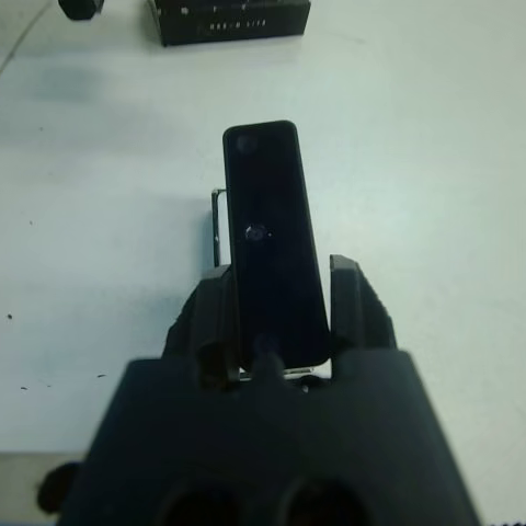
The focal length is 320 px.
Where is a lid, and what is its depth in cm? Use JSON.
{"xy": [235, 20], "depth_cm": 24.4}
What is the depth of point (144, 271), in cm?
19.6
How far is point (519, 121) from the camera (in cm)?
29.1
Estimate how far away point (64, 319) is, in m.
0.181
